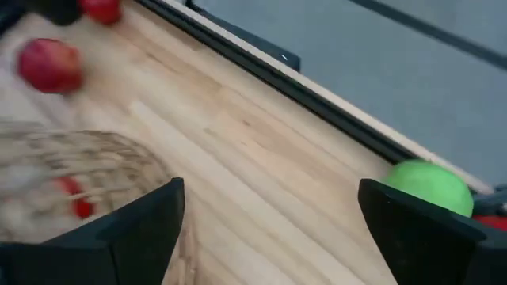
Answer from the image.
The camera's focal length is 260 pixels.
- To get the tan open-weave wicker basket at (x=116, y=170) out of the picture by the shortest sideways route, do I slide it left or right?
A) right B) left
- B) left
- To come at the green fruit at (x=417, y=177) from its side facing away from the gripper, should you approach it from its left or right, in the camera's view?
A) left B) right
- B) right
